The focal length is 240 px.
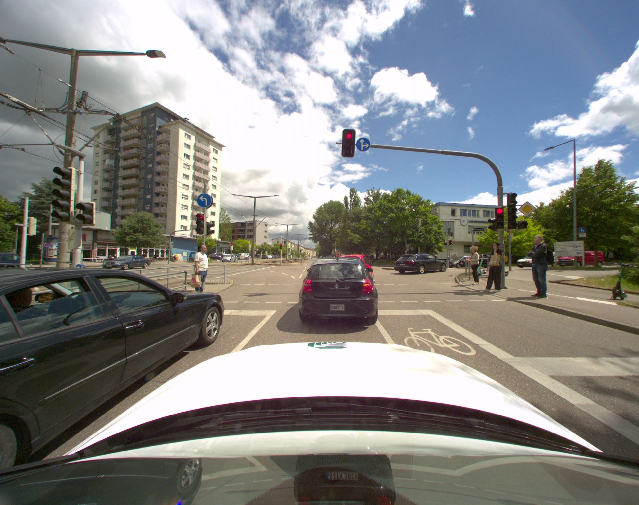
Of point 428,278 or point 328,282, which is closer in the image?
point 328,282

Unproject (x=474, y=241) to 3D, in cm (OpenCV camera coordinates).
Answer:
(2674, -174, 4252)

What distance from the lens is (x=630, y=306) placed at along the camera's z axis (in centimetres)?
653

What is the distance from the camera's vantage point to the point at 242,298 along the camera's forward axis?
803 cm

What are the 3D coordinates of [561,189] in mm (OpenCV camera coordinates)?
(20429, -5245, 20529)

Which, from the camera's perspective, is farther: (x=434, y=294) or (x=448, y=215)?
(x=448, y=215)

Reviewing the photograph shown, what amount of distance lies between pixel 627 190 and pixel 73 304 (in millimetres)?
29073

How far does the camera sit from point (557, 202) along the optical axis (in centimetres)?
1995

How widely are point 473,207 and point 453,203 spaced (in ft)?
13.2

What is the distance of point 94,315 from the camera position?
222cm

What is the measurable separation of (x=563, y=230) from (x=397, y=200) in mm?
20829

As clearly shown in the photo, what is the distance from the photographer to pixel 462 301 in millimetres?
7164

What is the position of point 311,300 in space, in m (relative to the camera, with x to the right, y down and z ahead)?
(-0.25, 0.97, 4.81)

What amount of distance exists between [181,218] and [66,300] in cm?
7177

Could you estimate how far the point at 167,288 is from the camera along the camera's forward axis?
3.24m

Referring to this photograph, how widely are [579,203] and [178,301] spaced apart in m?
29.9

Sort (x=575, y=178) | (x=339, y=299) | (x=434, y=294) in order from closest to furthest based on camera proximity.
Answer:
(x=339, y=299), (x=434, y=294), (x=575, y=178)

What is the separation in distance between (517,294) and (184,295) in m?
9.71

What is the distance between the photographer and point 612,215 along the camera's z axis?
17979mm

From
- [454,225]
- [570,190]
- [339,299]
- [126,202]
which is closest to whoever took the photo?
[339,299]

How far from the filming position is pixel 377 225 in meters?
42.4

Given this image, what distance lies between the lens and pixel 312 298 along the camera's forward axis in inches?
190
